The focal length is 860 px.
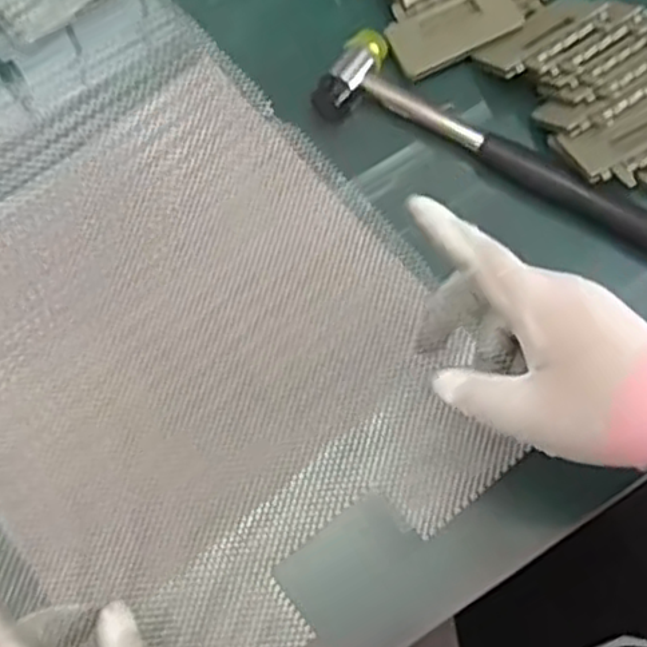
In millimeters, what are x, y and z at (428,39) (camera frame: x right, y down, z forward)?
(70, -189, 577)

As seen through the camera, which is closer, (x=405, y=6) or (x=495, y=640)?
(x=405, y=6)

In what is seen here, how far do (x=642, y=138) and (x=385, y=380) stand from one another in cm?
22.2

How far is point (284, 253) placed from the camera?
0.46 m

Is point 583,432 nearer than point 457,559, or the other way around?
point 583,432

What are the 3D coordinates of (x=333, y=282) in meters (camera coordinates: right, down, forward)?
(0.005, -0.022, 0.462)

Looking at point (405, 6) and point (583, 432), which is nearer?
point (583, 432)

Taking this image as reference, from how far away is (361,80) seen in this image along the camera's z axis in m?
0.56

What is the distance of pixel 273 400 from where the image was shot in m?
0.46

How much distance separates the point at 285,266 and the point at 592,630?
1.302 ft

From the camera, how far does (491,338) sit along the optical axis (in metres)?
0.44

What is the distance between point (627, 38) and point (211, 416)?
13.89 inches

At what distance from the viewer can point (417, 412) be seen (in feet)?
1.51

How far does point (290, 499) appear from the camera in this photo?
46.1 centimetres

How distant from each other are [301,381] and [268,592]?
0.11m

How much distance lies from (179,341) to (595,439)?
0.21 metres

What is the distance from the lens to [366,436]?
46.4cm

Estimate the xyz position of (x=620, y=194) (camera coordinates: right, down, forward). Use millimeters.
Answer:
(179, -77, 519)

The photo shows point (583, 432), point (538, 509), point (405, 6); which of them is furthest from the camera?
point (405, 6)

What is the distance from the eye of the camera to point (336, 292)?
0.46 m

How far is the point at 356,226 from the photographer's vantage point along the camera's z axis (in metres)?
0.46

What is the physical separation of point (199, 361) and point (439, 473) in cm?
14.2

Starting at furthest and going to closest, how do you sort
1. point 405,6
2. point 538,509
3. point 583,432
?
1. point 405,6
2. point 538,509
3. point 583,432
